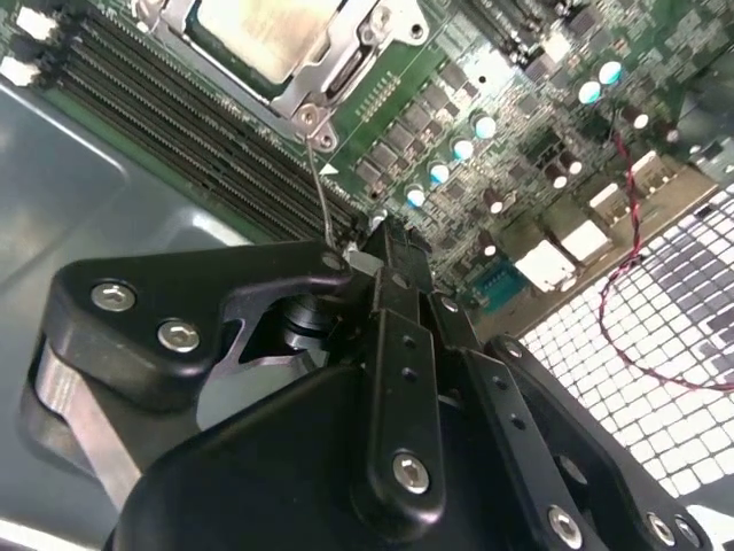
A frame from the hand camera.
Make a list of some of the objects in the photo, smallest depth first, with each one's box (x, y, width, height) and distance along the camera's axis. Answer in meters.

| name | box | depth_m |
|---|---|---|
| metal mesh panel | [524, 186, 210, 311] | 0.153 |
| black memory slot | [454, 0, 59, 51] | 0.169 |
| green motherboard | [0, 0, 734, 312] | 0.183 |
| black memory slot | [60, 72, 253, 168] | 0.186 |
| black memory slot | [68, 60, 251, 178] | 0.187 |
| black memory slot | [70, 41, 252, 194] | 0.187 |
| black memory slot | [75, 37, 247, 190] | 0.196 |
| black memory slot | [81, 13, 277, 213] | 0.197 |

